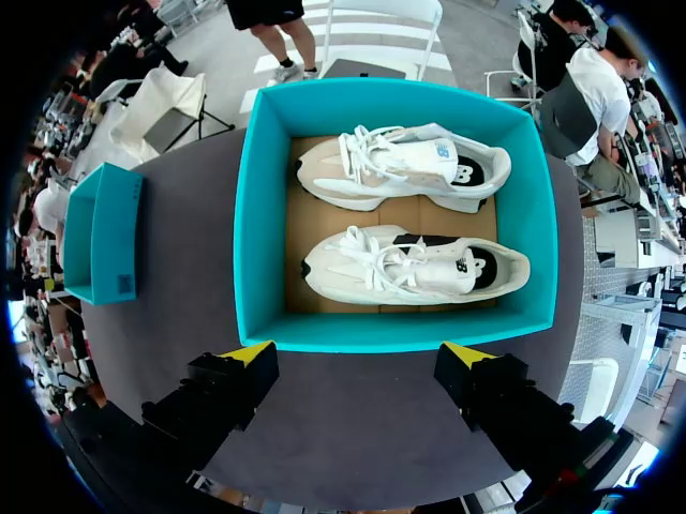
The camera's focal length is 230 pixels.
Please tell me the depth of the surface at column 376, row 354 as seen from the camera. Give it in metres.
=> 0.342
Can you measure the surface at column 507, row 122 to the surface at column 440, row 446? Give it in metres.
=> 0.617
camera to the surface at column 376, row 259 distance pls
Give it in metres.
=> 0.248
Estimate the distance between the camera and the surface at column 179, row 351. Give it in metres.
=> 0.338
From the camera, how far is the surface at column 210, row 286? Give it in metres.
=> 0.337
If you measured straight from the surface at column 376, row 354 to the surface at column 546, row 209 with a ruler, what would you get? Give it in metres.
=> 0.332
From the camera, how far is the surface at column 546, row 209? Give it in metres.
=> 0.213
